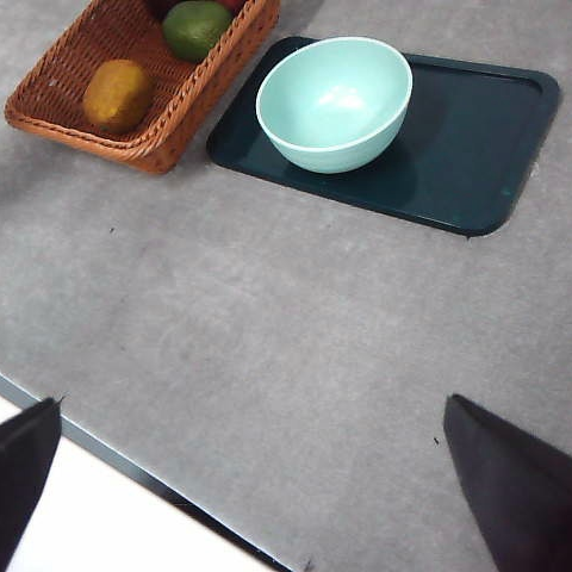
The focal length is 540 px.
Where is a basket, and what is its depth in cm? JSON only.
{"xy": [114, 29], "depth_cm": 57.6}
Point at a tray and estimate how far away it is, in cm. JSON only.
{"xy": [453, 169], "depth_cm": 41.9}
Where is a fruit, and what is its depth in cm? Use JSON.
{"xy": [119, 92], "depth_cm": 50.2}
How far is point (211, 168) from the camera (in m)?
0.49
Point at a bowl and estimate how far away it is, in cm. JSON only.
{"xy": [331, 104], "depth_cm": 46.9}
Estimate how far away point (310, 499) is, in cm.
33.4
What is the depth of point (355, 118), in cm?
46.2
